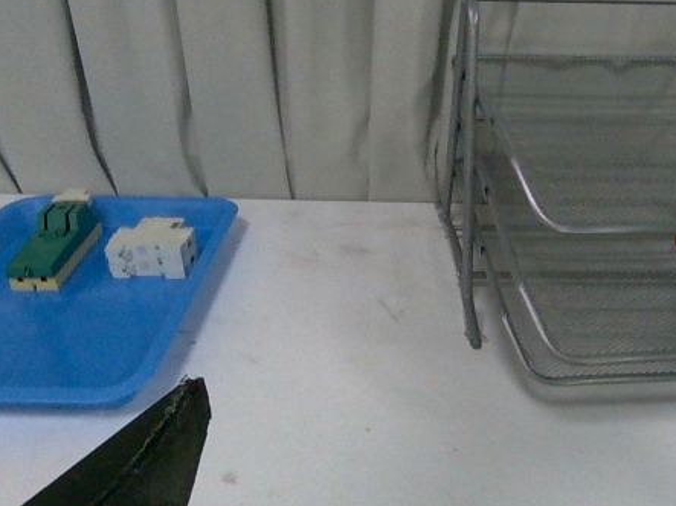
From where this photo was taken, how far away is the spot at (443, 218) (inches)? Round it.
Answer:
27in
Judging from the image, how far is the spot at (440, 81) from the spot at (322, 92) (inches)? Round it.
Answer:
5in
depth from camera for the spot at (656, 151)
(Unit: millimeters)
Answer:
667mm
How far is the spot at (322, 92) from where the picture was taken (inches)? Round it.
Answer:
26in
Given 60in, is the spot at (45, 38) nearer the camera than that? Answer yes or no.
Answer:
yes
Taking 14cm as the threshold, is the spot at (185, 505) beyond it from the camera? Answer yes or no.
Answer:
no
